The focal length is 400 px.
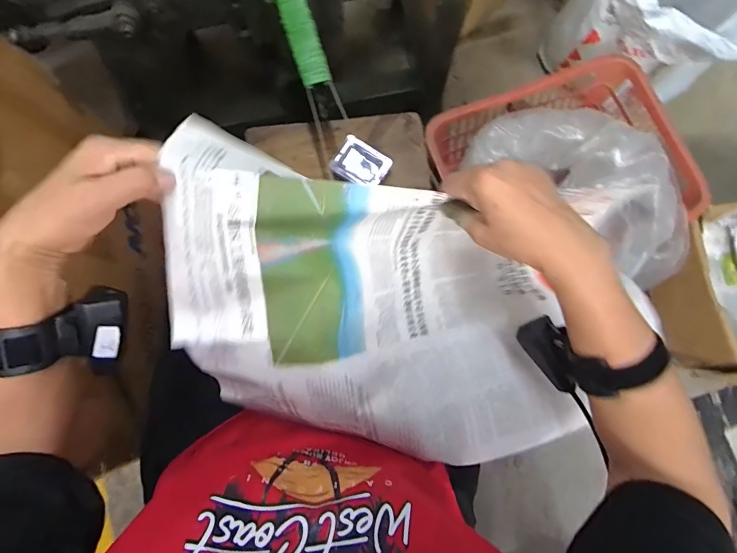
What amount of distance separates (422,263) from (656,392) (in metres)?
0.231

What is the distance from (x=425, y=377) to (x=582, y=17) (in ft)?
3.357

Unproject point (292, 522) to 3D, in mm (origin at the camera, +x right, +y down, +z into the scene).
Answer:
(-54, 174, 287)

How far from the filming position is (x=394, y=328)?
412mm

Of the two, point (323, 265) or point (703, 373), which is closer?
point (323, 265)

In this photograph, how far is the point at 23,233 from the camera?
267mm

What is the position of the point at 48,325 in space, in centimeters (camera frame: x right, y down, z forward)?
(-24.4, 3.7, 30.6)

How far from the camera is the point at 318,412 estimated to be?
15.28 inches

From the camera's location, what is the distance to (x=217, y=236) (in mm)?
313

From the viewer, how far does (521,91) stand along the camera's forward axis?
845 mm

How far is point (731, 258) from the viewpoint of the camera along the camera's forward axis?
103.0 cm

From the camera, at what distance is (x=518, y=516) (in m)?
1.049

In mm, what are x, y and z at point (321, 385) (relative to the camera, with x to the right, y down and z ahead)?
(-44, 101, 373)

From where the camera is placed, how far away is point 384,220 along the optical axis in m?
0.373

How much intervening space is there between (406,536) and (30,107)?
648 mm

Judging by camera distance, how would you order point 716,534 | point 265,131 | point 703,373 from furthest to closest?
point 703,373 → point 265,131 → point 716,534

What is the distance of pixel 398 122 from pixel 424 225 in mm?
387

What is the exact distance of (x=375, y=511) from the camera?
0.956ft

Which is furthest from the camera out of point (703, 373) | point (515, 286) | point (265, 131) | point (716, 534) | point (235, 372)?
point (703, 373)

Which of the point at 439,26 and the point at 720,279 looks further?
the point at 720,279

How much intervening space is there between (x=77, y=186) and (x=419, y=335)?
0.321 meters

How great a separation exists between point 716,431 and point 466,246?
56.27 inches

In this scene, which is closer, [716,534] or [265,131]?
[716,534]
